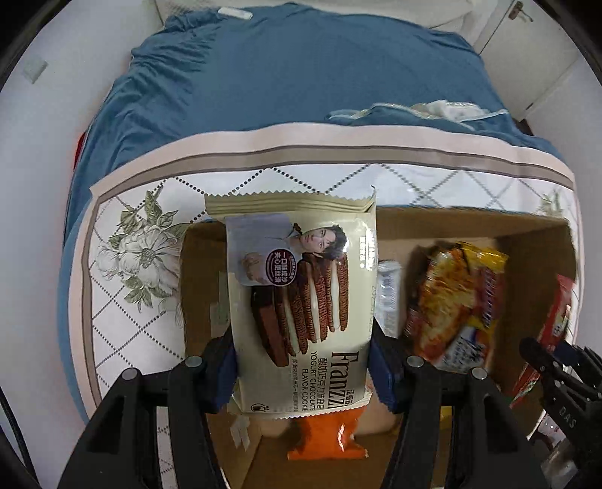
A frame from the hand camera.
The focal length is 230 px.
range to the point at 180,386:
0.061 m.
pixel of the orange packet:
327,436
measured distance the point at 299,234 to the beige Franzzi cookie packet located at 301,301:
0.027 m.
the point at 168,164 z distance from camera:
0.185 m.
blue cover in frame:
Yes.
